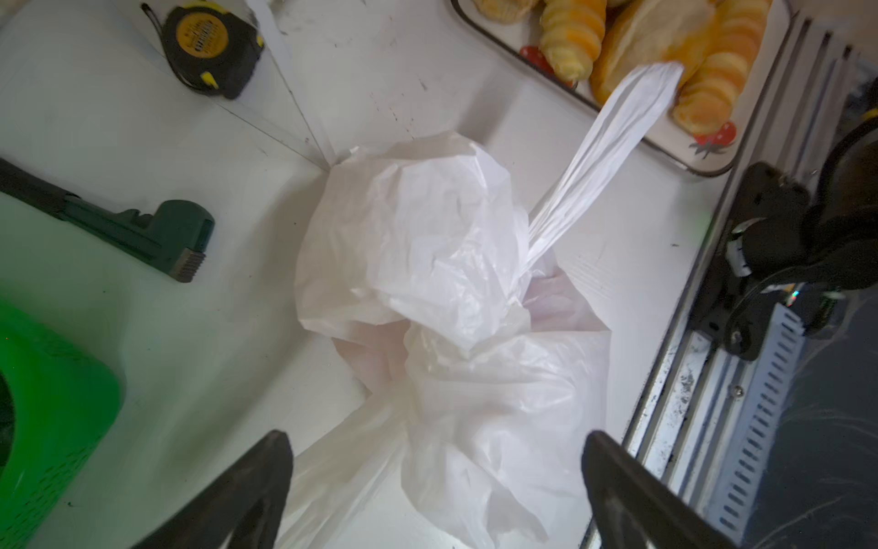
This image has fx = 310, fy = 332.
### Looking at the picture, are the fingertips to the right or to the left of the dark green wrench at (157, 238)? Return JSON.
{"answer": "right"}

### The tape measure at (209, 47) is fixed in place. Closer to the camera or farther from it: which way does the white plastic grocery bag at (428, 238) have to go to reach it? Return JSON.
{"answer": "farther"}

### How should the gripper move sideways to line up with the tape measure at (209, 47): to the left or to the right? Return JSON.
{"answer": "left"}

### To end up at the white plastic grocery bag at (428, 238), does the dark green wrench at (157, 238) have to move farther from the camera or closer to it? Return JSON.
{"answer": "closer"}

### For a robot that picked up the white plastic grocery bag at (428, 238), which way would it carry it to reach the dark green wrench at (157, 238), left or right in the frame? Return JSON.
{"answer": "left"}

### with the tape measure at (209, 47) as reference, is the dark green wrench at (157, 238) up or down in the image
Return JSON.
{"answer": "down"}

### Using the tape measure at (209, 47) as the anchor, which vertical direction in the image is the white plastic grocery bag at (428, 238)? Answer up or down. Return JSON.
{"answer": "down"}

